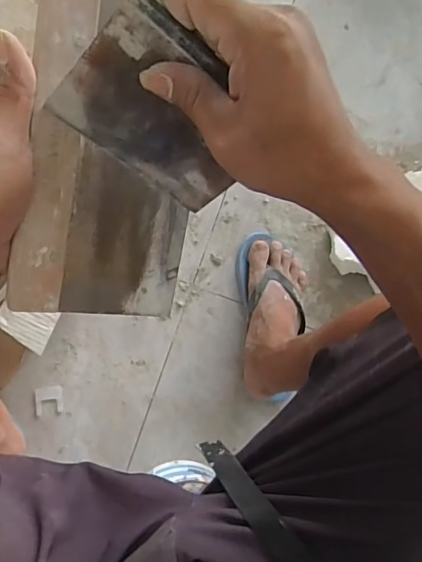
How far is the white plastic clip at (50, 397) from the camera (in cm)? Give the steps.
Edge pixels: (41, 387), (40, 416)
True size ≈ 4.3 cm
Apparent size = √((41 − 40)² + (416 − 387)²) = 29 px
Focal length ≈ 480 px
Depth = focal length × true size ÷ apparent size = 480 × 4.3 ÷ 29 = 71.2 cm
